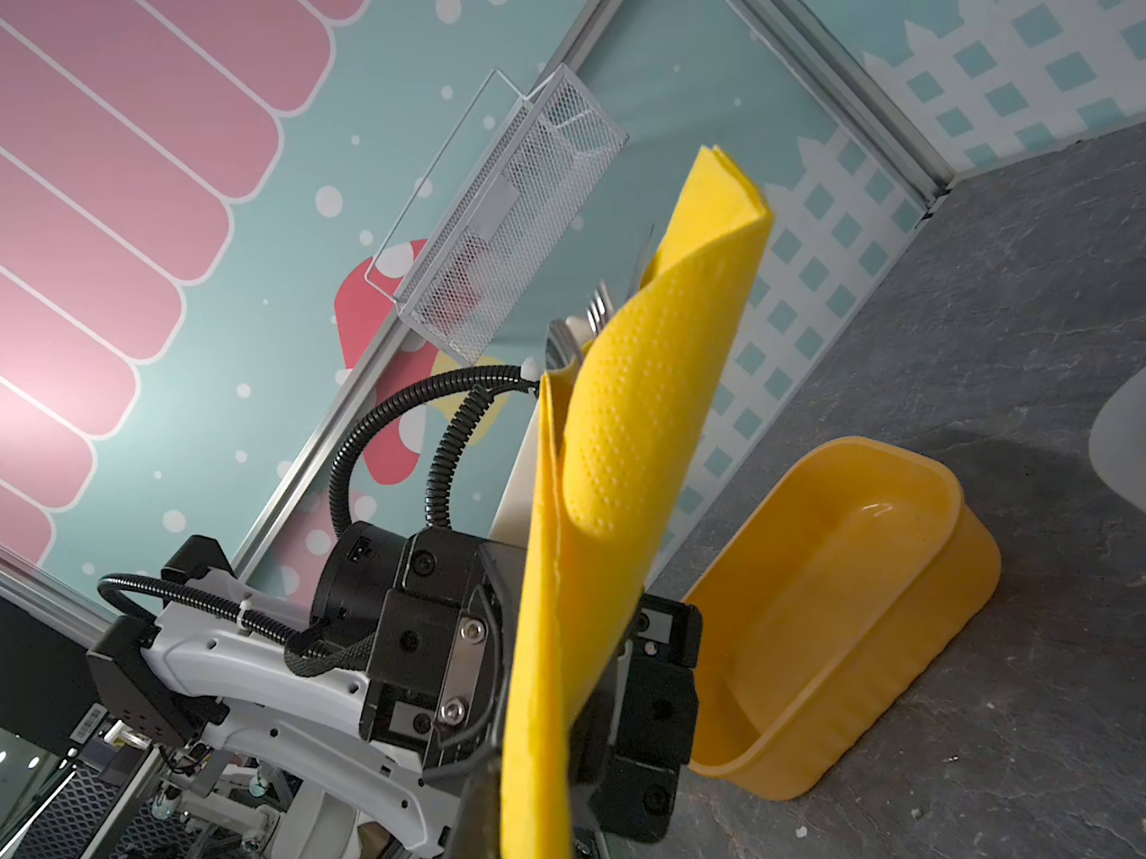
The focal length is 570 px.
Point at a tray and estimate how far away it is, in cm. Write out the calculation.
Pixel: (841, 597)
Endpoints: (732, 539), (901, 694)
Apparent span = sqrt((901 - 732)^2 + (694 - 539)^2) = 229 px
Actual span: about 15.8 cm
Distance = focal length * actual span / apparent span = 570 * 15.8 / 229 = 39.3 cm
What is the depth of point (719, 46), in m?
0.644
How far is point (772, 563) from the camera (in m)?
0.478
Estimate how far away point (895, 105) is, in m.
0.643
